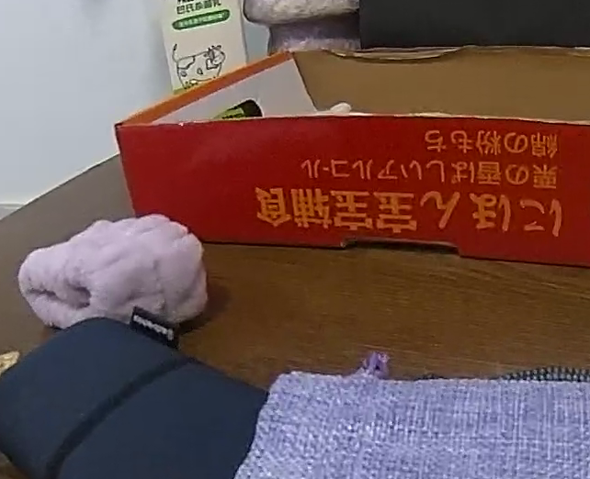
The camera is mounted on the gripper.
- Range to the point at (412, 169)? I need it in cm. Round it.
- 31 cm
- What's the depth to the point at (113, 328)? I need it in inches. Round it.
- 10 in
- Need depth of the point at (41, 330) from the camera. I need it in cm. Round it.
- 32 cm
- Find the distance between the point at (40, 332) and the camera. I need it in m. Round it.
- 0.32 m
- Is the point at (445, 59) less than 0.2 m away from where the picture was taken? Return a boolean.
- False
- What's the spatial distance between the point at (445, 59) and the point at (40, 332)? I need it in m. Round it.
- 0.35 m
